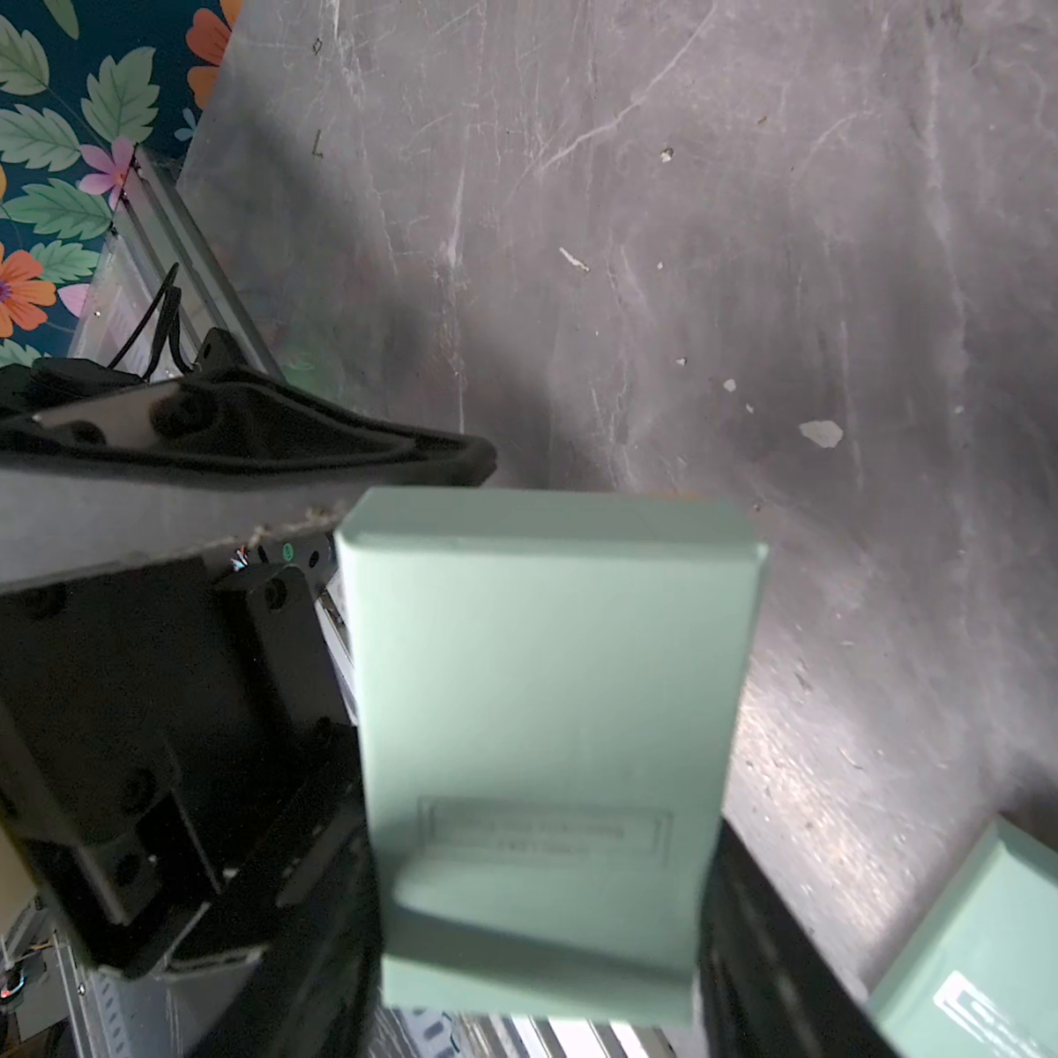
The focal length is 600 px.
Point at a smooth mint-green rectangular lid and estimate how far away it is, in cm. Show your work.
Position in the image: (548, 661)
Endpoints: (360, 742), (728, 766)
Size in pixels = √((728 − 360)² + (766 − 742)²) = 369 px
Actual size ≈ 5.2 cm
Depth = focal length × actual size ÷ size in pixels = 600 × 5.2 ÷ 369 = 8.5 cm
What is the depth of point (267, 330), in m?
0.397
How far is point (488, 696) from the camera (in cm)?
8.2
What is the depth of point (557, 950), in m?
0.096
